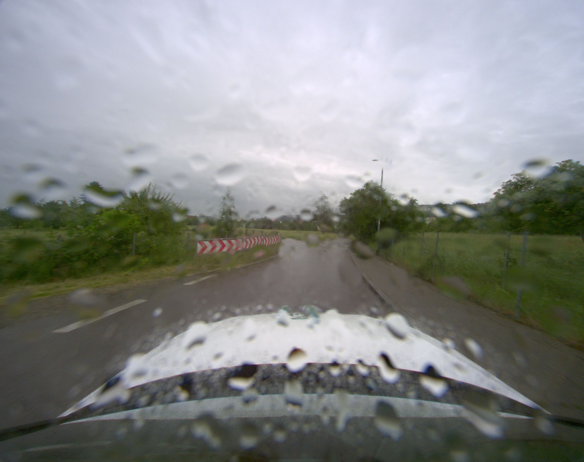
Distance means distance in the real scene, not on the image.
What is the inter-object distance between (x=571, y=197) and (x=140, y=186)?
101 feet

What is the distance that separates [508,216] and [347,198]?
61.9 ft

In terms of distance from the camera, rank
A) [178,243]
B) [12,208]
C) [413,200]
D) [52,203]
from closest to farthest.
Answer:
[178,243] → [413,200] → [52,203] → [12,208]

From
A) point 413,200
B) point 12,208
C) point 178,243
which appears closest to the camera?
point 178,243

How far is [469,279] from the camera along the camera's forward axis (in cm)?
512

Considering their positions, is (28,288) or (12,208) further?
(12,208)

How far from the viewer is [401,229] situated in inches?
779

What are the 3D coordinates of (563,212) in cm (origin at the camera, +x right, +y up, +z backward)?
(685, 44, -559)

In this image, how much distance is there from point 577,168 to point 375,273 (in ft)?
20.9

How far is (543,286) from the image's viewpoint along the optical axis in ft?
15.9

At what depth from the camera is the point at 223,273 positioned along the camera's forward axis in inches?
308

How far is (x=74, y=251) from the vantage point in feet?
22.6

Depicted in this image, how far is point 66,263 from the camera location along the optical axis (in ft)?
22.6

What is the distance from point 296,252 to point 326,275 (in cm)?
859

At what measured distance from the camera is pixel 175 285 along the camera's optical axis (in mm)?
8955

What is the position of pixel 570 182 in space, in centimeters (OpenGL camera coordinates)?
(756, 128, -602)

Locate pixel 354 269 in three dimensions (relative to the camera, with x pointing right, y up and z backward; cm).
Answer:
(239, -161, -899)

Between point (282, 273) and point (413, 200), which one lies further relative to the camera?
point (413, 200)

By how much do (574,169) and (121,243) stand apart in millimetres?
14732

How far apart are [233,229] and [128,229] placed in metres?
15.0

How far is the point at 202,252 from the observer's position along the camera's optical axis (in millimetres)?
9164

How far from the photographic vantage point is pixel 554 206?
6140 millimetres

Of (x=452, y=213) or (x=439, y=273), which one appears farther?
(x=452, y=213)
